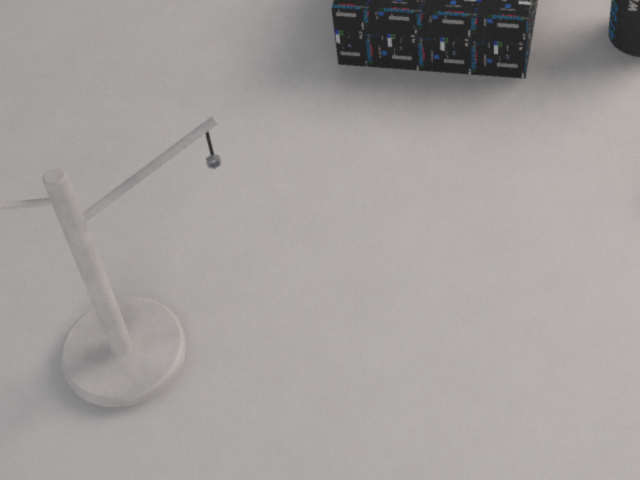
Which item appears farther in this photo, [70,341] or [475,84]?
[475,84]

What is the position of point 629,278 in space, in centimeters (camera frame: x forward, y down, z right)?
(107.2, 3.2, 25.6)

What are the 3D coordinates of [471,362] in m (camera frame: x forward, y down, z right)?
(1.036, 0.098, 0.121)

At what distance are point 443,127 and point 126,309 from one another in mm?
339

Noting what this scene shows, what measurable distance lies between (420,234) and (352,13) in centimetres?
22.9

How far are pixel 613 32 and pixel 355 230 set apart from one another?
323mm

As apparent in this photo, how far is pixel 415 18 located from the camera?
1192 mm

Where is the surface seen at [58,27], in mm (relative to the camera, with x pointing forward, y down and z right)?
(1337, -219, -270)

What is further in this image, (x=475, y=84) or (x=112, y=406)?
(x=475, y=84)

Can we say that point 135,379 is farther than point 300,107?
No

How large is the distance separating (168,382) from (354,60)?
1.269ft

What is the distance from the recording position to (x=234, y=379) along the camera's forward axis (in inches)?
41.29

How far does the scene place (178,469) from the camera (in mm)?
1003

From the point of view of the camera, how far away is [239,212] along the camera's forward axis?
115.8 centimetres

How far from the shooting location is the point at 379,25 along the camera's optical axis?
3.965 feet

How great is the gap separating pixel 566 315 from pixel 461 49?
0.294 m

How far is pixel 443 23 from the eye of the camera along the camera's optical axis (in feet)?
3.905

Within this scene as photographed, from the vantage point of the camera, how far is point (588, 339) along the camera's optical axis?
1039 mm

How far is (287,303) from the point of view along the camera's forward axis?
1.090 metres

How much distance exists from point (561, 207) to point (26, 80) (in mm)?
545

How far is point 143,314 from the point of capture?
1081 mm
